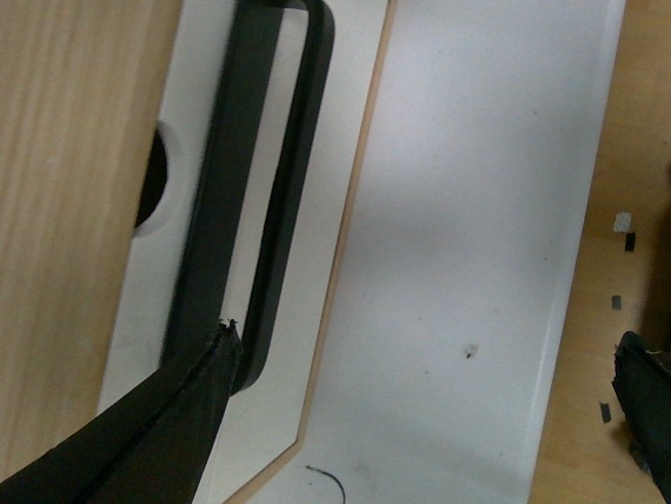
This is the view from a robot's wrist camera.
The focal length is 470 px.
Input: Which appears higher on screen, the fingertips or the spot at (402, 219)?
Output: the spot at (402, 219)
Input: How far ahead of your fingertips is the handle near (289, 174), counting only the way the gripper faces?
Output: 89 mm
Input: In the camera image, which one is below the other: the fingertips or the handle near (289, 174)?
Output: the fingertips
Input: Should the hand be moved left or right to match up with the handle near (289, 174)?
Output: left
